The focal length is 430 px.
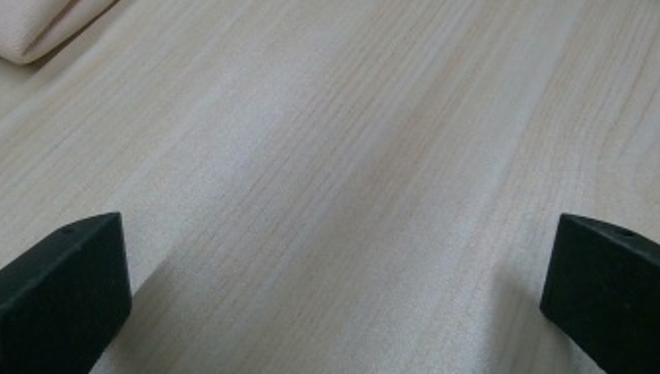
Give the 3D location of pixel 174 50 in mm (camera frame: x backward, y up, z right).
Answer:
(-130, 42, -48)

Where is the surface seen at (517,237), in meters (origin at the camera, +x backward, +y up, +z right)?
(-0.108, -0.012, 0.045)

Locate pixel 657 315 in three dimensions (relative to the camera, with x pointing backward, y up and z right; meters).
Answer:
(-0.068, -0.020, 0.050)

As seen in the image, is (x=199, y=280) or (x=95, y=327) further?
(x=199, y=280)

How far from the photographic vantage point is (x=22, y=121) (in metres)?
0.114

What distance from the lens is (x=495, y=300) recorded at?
100 millimetres

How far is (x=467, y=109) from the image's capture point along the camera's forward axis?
12.6 cm

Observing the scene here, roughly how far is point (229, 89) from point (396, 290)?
7.3 cm

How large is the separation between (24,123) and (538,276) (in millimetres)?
141

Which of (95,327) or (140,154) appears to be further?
(140,154)

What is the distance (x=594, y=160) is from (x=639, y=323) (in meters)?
0.061

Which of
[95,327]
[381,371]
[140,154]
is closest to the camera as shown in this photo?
[95,327]

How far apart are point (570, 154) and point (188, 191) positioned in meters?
0.102

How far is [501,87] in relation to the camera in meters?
0.130

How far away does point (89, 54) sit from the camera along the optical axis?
0.127m

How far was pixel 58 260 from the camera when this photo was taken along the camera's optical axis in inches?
2.36

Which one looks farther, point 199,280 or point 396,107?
point 396,107

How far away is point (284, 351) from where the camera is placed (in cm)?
9.1

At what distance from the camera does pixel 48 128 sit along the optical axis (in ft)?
0.374

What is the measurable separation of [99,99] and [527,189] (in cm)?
12.0

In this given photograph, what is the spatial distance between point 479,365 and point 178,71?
0.366 ft

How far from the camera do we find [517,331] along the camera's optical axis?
0.097m

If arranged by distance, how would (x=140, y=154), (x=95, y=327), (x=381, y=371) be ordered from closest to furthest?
(x=95, y=327) < (x=381, y=371) < (x=140, y=154)
